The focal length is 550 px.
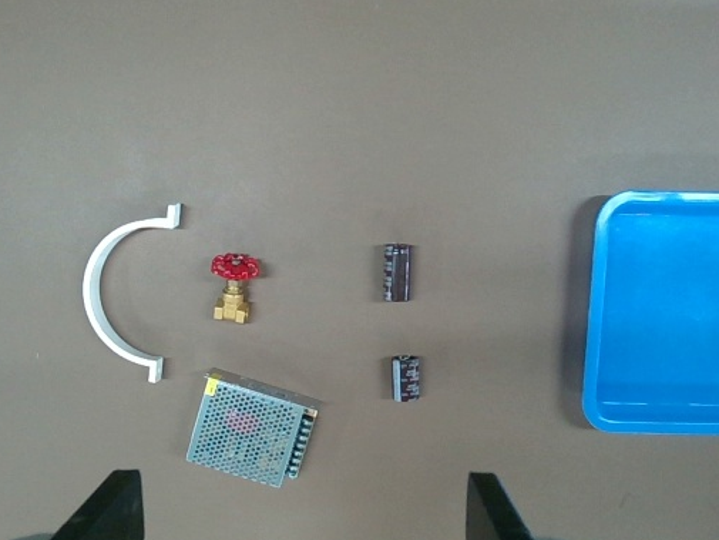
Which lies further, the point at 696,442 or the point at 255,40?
the point at 696,442

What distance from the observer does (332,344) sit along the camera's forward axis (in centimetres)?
62.6

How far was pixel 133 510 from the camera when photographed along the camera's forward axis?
0.463ft

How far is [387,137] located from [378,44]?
0.322ft

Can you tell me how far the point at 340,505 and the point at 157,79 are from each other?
20.67 inches

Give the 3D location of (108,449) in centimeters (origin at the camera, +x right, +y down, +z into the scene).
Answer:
(-29.4, 21.1, 62.6)

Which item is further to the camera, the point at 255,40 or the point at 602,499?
the point at 602,499

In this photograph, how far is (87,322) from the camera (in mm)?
615

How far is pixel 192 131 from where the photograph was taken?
60.3 cm

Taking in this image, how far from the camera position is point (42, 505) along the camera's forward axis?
0.63 metres

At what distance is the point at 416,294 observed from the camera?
24.58 inches

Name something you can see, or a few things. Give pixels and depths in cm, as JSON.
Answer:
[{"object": "tray", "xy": [691, 315], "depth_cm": 63.2}]

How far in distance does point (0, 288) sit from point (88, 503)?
59.5cm

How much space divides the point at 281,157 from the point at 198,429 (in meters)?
0.32

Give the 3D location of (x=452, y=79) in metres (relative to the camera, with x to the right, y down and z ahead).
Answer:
(0.099, -0.206, 0.608)

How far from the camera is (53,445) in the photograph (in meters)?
0.62

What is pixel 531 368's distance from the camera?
0.63m
